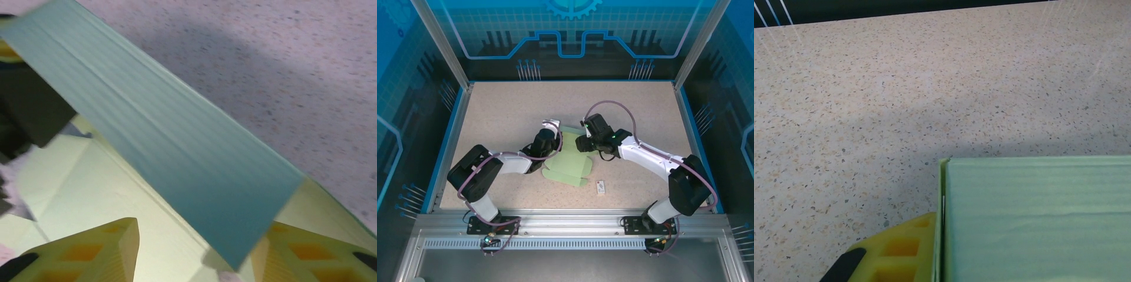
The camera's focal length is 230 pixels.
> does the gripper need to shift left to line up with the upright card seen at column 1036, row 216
nope
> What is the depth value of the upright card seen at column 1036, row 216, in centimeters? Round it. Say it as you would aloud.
five centimetres
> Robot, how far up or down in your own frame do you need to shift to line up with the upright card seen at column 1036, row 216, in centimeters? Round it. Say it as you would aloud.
three centimetres up
